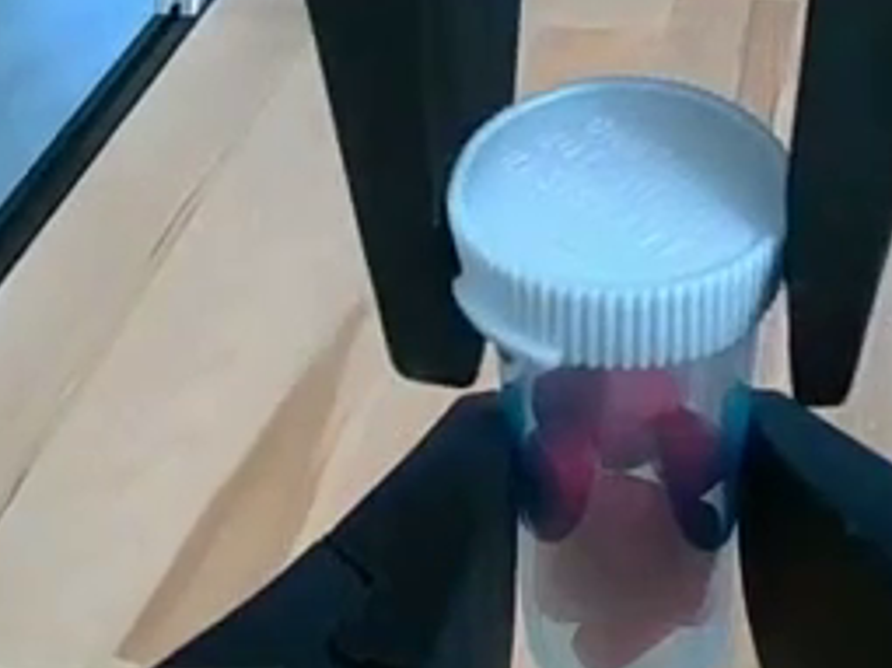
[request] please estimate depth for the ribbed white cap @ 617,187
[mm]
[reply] approx. 87 millimetres
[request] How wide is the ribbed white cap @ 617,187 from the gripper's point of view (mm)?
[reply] approx. 24 millimetres
